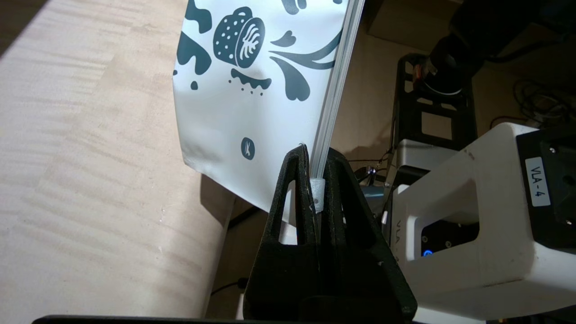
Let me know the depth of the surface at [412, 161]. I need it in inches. The depth is 18.9 in.
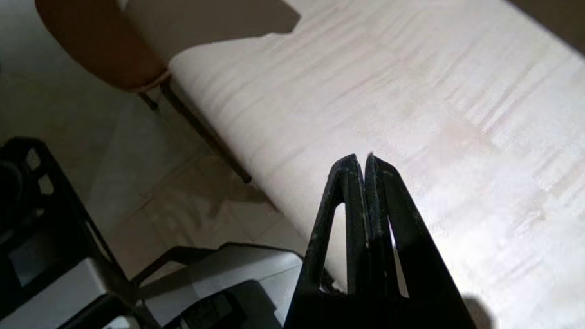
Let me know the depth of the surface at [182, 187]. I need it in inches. The depth is 47.2 in.
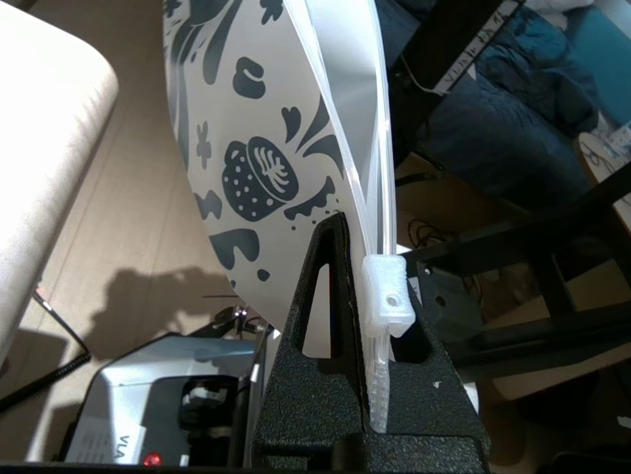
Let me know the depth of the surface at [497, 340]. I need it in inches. The depth is 9.8 in.
